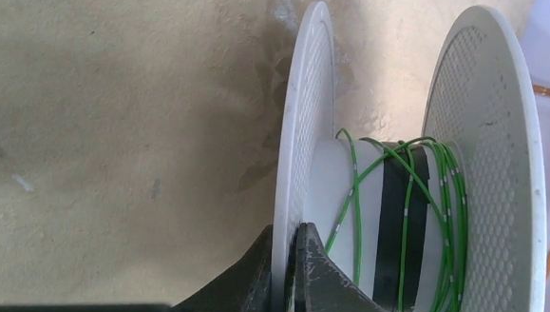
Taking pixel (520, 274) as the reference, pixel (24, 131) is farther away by 3.8cm.
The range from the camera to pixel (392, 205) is 15.7cm.
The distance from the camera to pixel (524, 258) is 10.2cm.
